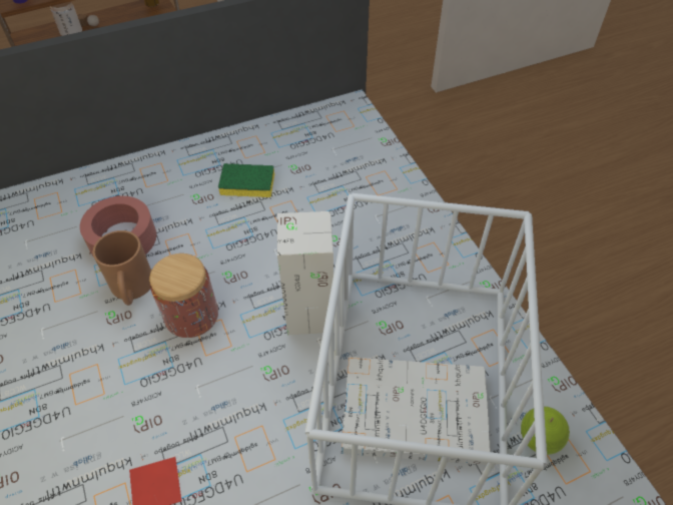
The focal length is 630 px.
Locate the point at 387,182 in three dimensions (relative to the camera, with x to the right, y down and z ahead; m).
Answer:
(0.094, -0.130, 1.162)

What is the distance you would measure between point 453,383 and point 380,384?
0.104 m

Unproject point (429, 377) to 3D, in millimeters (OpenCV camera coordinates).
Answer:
(133, 179, 893)

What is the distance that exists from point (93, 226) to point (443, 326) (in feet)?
1.956

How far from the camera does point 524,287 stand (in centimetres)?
81.4

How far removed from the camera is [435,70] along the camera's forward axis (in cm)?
257.6

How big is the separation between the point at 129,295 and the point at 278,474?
36.5 centimetres

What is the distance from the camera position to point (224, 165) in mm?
1156

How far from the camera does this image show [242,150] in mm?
1215

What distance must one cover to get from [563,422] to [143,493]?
55.6 cm

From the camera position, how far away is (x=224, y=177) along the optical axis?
1137 mm

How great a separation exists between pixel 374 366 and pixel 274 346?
0.157 m

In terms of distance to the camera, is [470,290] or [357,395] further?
[470,290]

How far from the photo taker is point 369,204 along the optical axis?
3.701 ft

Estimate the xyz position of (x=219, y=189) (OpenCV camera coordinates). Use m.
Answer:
(-0.209, -0.112, 1.129)

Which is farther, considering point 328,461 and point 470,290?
point 470,290

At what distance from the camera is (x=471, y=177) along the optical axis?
2329 mm

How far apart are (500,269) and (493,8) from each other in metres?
1.065

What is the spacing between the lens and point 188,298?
2.901ft

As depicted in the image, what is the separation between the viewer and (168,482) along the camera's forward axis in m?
0.826
